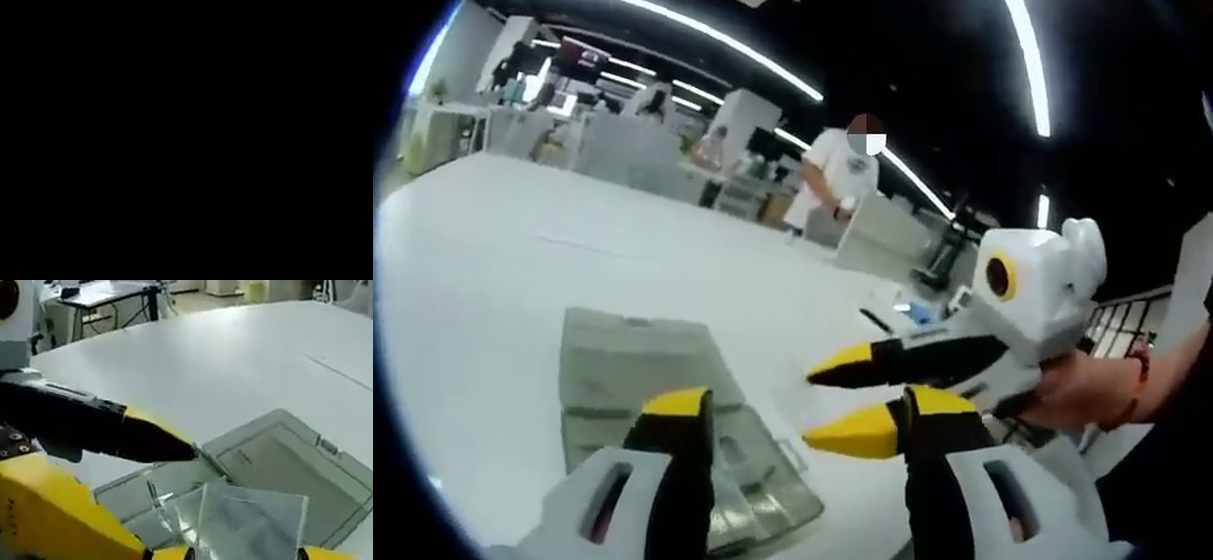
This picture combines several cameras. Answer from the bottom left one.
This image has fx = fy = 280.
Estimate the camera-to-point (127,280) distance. 92.8 cm, roughly.
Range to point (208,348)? Roughly 62.2 cm from the viewpoint.
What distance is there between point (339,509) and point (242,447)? It's about 12.1 cm.
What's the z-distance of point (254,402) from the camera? 42.9 cm from the camera.
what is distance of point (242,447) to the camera Depth: 29.0 cm.
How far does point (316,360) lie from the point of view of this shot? The camera is 55.6 cm from point (316,360).
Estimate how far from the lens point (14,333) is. That's 13.1 cm.
